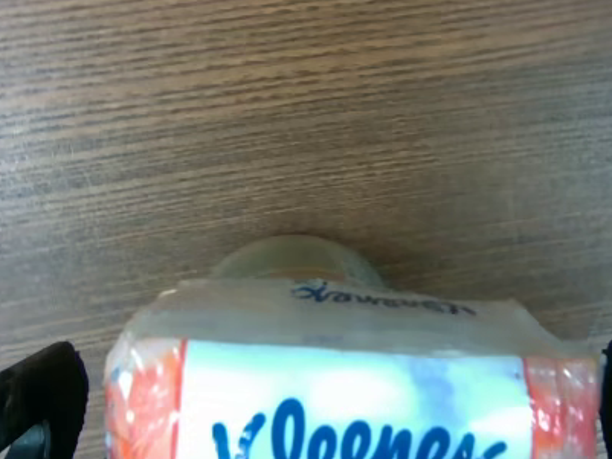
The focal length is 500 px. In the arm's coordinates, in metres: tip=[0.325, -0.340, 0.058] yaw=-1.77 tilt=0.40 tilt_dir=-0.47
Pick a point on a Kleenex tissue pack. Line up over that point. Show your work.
Kleenex tissue pack: pixel (351, 400)
Spot straight below the gripper: (319, 282)
Gap right in the picture ≈ -0.003 m
Gap up in the picture ≈ 0.014 m, after correcting for the viewing angle (in raw pixels, the point is below the landing spot)
Picture right, in the arm's axes = (cos(yaw), sin(yaw)) = (cos(-1.77), sin(-1.77)) = (-0.198, -0.980)
Picture up, in the arm's axes = (-sin(yaw), cos(yaw)) = (0.980, -0.198)
Move = gap right × picture right + gap up × picture up = -0.003 × (-0.198, -0.980) + 0.014 × (0.980, -0.198) = (0.014, 0.000) m
Goal = tip + move = (0.325, -0.340) + (0.014, 0.000) = (0.339, -0.340) m
Length of the move = √(0.014² + 0.000²) = 0.014 m
Already lined up (within 0.02 m)? 0.014 < 0.02, so yes
